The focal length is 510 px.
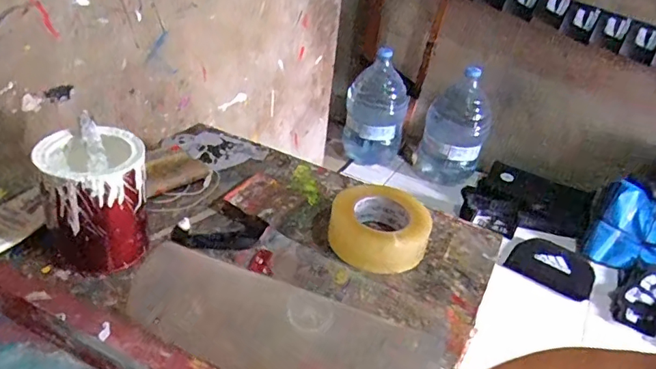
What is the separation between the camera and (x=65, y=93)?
0.665m

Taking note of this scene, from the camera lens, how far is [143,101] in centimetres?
78.4

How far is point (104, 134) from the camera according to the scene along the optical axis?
0.587m

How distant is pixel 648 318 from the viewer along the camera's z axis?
147.2cm

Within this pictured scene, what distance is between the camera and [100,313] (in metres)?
0.489

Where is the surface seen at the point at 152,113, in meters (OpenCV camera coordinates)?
(-0.280, -0.114, 0.806)

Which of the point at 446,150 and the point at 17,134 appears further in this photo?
the point at 446,150

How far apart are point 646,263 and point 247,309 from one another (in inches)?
60.18

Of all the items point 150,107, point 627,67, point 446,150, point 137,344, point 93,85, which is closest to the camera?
point 137,344

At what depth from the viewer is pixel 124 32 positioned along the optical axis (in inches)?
28.07

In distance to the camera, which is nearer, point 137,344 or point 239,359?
point 137,344

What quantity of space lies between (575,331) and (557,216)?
404 mm

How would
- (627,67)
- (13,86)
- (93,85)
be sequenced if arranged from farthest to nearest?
(627,67) → (93,85) → (13,86)

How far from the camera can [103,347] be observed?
466mm

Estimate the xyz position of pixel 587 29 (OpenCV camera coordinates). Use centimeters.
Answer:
(77.6, -46.5, 151.3)

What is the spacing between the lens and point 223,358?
511 mm

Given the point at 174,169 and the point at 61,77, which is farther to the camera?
the point at 174,169

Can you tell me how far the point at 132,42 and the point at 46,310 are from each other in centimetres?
40.6

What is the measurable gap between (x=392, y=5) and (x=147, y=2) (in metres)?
1.290

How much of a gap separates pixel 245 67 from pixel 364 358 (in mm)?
655

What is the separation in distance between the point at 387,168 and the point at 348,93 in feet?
1.133

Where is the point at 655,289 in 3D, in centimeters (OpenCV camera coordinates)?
(101.2, 32.4, 156.2)

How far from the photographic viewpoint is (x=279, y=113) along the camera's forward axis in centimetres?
117.0
